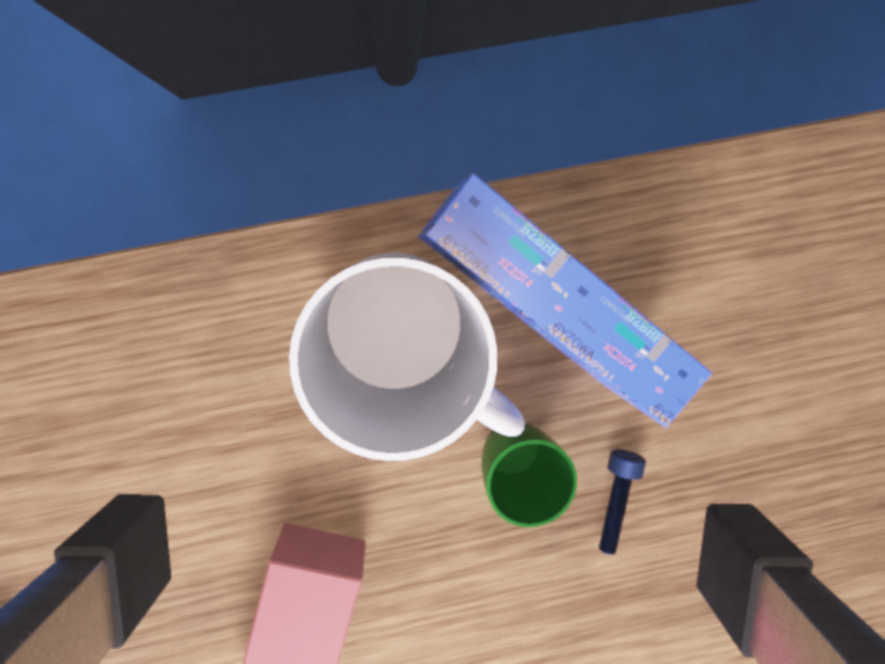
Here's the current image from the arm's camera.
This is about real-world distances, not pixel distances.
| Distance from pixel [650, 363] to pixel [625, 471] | 11cm |
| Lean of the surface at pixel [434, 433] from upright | 0 deg |
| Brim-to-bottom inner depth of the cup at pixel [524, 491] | 5cm |
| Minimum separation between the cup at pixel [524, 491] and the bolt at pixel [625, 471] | 4cm |
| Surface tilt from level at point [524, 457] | 1 deg |
